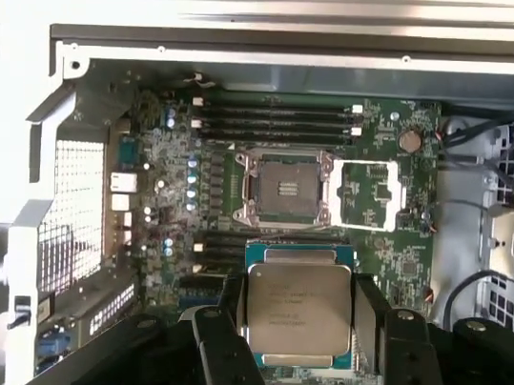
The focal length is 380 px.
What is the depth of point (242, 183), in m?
0.364
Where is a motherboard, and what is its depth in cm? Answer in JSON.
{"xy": [246, 167], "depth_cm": 36.0}
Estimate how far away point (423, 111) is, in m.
0.362
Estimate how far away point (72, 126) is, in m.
0.254
